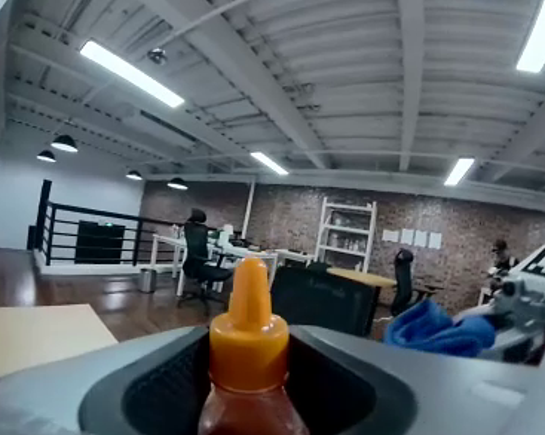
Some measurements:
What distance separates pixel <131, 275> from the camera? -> approx. 3.08 m
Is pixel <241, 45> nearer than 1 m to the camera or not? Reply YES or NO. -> NO
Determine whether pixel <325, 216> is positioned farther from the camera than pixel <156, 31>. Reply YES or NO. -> YES
